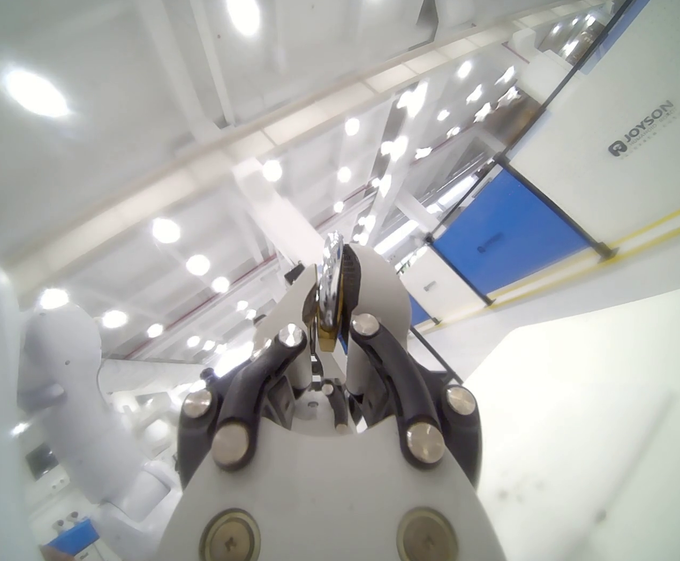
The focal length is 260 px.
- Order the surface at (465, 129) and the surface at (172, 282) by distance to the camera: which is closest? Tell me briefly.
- Pretty sure it's the surface at (172, 282).
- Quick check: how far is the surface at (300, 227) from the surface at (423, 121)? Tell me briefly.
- The distance is about 3.50 meters.
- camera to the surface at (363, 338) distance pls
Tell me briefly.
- Approximately 0.09 meters.
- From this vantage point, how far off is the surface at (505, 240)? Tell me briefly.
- I'd say 2.62 meters.
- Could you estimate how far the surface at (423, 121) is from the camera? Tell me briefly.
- About 4.75 meters.
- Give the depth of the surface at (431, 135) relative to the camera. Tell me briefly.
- Looks like 5.53 meters.
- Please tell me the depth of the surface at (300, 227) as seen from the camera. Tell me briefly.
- It's about 3.24 meters away.
